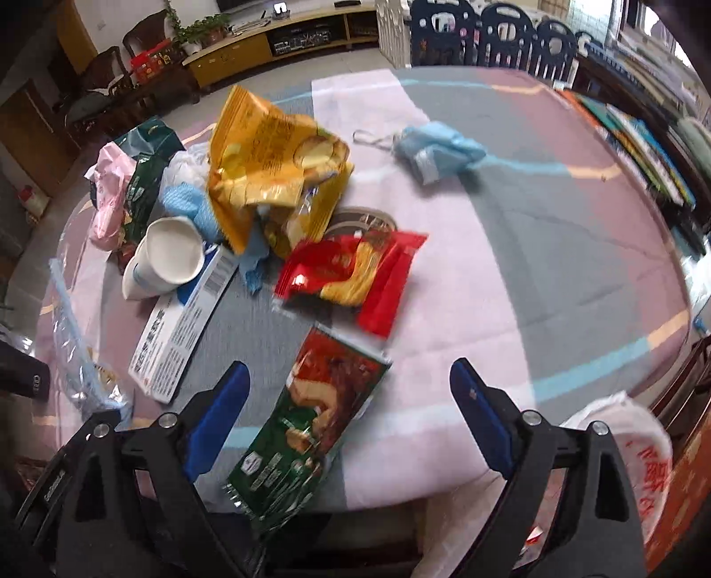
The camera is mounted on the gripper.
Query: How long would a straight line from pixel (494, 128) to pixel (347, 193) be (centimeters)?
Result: 20.5 centimeters or so.
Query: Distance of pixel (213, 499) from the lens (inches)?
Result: Roughly 5.3 inches from the viewpoint.
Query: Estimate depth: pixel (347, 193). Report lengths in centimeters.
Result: 22.9 centimeters.
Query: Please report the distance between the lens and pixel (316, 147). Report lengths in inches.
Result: It's about 7.4 inches away.
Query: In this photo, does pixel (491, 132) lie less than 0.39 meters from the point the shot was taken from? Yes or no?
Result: yes
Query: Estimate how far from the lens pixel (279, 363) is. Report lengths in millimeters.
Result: Pixel (279, 363) sits about 175 millimeters away.
